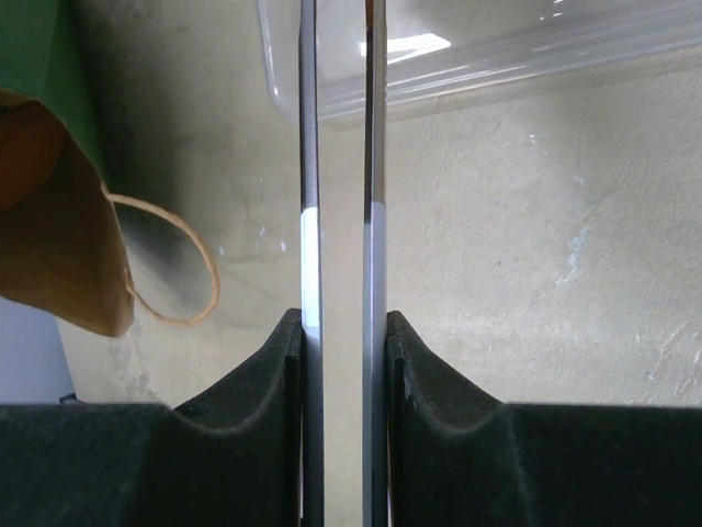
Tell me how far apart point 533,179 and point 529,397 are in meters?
0.109

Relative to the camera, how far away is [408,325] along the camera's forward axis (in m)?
0.127

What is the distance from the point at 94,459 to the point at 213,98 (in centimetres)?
34.0

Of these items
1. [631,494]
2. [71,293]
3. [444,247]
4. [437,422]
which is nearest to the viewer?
[631,494]

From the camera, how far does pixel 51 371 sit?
0.688 meters

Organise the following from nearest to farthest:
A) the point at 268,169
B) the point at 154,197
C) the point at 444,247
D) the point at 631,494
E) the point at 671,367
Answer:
1. the point at 631,494
2. the point at 671,367
3. the point at 444,247
4. the point at 268,169
5. the point at 154,197

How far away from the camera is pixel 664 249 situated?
187 mm

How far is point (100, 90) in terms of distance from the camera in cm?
43.1

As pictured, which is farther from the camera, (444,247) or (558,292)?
(444,247)

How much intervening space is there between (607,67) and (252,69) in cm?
20.9

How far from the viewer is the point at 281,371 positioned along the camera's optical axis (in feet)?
0.307

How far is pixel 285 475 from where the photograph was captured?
0.284ft

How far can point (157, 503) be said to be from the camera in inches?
1.51

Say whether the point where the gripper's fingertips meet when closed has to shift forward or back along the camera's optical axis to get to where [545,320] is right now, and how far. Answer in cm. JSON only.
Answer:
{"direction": "forward", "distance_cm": 7.4}

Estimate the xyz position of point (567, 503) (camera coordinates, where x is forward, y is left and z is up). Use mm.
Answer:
(31, -14, -16)

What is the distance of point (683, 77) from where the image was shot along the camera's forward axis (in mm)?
171

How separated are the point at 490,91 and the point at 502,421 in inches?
8.02

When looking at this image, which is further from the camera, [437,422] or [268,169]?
[268,169]

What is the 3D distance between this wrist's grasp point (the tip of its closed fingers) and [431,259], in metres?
0.116

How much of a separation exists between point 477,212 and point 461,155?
0.095 feet

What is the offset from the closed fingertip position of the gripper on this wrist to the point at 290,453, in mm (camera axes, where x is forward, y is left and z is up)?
(-59, 11, -19)

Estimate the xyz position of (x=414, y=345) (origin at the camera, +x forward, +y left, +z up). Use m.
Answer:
(0.112, -0.015, -0.019)

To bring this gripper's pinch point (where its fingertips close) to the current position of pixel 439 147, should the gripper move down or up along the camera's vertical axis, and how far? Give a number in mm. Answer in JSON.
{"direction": "up", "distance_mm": 76}

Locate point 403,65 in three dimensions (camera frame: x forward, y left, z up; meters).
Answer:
(0.239, -0.026, 0.100)

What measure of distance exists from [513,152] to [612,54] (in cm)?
5.2

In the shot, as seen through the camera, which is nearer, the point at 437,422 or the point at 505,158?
the point at 437,422

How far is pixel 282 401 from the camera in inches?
3.33
